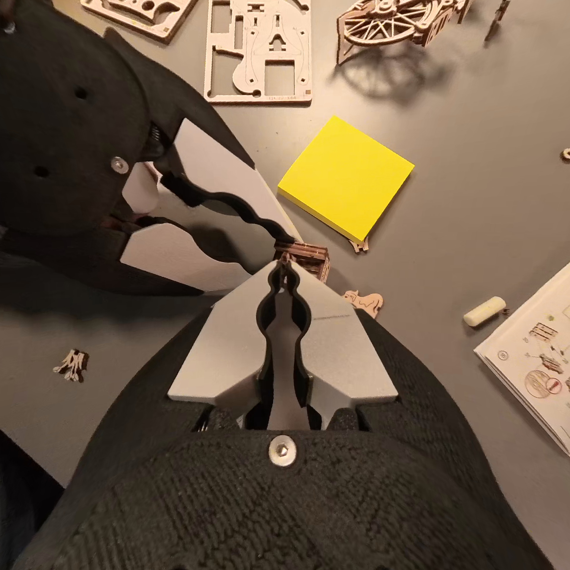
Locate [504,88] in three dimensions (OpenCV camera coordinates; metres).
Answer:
(0.186, -0.166, 0.203)

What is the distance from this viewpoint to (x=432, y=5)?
0.180m

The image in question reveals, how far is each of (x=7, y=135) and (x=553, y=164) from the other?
32.9 cm

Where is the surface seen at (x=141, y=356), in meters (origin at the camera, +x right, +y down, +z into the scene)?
(-0.103, 0.052, 0.172)

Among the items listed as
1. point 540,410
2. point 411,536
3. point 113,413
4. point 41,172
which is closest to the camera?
point 411,536

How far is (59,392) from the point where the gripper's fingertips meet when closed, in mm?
183

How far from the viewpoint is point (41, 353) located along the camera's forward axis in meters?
0.173

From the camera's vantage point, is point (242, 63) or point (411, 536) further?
point (242, 63)

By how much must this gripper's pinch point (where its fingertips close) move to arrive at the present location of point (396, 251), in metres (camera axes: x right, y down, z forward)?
(0.086, -0.012, 0.030)

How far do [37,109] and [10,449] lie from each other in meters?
0.296

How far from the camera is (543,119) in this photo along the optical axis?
199 mm

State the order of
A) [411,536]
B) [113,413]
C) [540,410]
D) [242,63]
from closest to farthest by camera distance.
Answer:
[411,536] < [113,413] < [540,410] < [242,63]

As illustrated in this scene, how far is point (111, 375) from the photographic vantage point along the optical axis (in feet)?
0.560

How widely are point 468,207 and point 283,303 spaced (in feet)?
0.538

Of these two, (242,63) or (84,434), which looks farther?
(242,63)

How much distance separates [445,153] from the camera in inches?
7.67

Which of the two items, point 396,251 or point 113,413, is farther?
point 396,251

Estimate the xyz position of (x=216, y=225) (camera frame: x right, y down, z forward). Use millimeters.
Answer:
(-53, -47, 187)

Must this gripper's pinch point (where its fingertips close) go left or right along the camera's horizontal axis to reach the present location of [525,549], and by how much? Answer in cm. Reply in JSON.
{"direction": "right", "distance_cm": 4.2}

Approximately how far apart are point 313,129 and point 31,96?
0.175m

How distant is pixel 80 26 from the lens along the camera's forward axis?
0.259 ft

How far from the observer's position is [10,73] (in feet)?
0.237

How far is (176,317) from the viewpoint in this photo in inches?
6.95

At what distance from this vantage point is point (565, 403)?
6.30 inches

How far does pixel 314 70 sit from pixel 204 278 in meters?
0.210

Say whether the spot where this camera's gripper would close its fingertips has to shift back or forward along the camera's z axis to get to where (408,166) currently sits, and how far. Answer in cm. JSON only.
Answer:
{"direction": "forward", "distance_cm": 3.3}

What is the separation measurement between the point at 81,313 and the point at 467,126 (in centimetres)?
33.8
